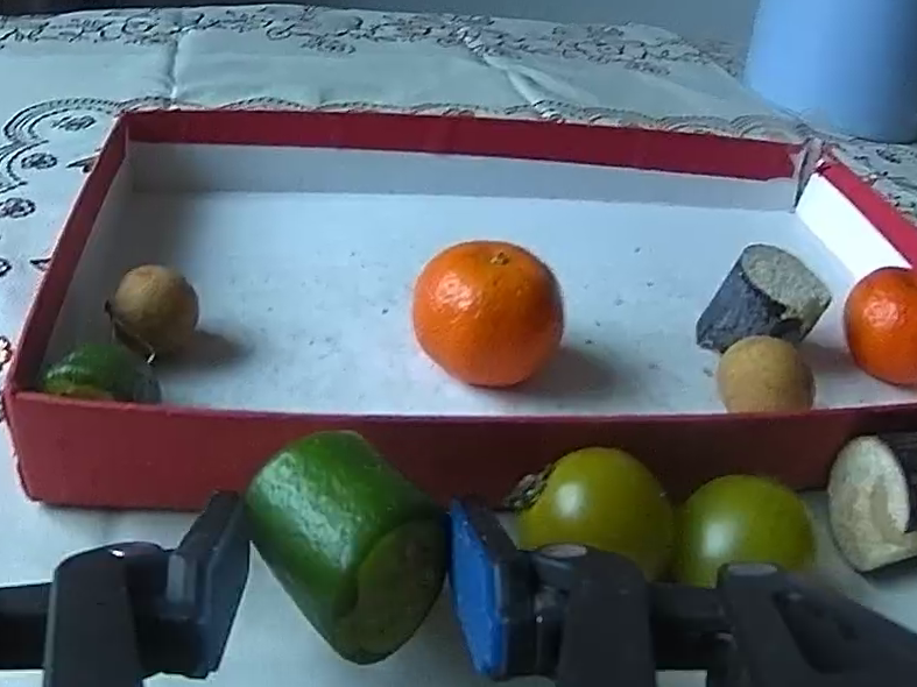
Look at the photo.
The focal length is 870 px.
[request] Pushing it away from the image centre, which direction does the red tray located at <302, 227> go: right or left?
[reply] left
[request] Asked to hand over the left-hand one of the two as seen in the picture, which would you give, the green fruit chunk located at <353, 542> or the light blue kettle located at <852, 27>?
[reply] the green fruit chunk
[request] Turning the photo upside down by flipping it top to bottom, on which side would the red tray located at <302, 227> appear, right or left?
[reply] left
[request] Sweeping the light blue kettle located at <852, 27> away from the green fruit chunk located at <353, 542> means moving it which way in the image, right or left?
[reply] right
